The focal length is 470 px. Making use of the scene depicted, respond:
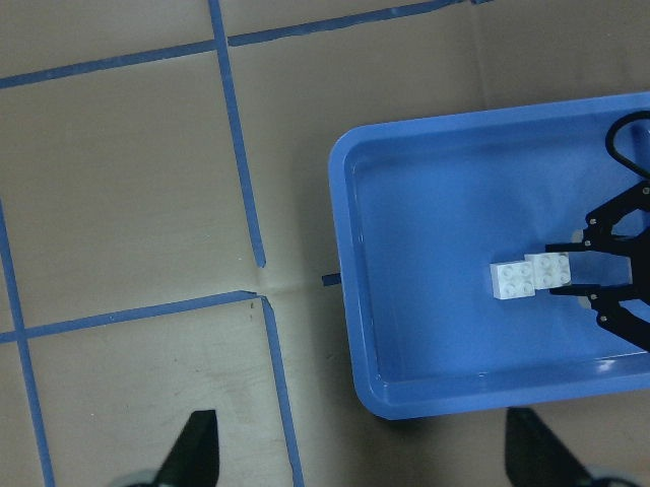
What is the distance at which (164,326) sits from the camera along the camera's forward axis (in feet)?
1.488

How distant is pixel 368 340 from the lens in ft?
1.421

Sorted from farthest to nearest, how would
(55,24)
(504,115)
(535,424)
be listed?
(55,24) → (504,115) → (535,424)

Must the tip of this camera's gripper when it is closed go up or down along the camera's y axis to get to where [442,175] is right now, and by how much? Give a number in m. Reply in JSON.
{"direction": "up", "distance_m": 0.123}

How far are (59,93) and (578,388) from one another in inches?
21.91

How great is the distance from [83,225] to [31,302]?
0.297 feet

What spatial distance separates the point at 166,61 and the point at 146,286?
8.52 inches

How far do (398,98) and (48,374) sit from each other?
1.414 ft

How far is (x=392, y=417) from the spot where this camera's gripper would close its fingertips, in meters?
0.285

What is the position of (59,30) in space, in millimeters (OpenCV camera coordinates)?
(-258, -203, 446)

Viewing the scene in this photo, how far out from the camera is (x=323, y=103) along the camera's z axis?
44.8 cm

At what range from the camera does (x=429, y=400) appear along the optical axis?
42.8 centimetres

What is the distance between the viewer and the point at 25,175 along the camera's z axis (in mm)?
450

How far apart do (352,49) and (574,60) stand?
8.32 inches

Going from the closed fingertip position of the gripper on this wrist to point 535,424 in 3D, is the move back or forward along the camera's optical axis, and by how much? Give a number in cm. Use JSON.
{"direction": "back", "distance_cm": 2.9}

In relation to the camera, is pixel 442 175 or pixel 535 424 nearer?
pixel 535 424

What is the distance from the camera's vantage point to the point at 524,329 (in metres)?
0.453

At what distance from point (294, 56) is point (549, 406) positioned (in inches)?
16.46

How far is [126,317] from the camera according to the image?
453 mm

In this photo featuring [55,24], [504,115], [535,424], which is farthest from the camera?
[55,24]

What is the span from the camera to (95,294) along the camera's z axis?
0.453 m

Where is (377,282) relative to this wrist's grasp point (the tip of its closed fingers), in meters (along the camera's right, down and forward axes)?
(0.034, -0.020, 0.291)

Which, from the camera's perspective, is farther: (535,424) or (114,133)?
(114,133)

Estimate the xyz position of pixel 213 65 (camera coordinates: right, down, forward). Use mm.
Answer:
(-110, -169, 447)

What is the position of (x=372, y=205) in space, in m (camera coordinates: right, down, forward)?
(0.041, -0.036, 0.449)

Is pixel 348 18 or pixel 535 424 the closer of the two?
pixel 535 424

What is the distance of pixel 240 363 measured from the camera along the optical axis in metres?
0.454
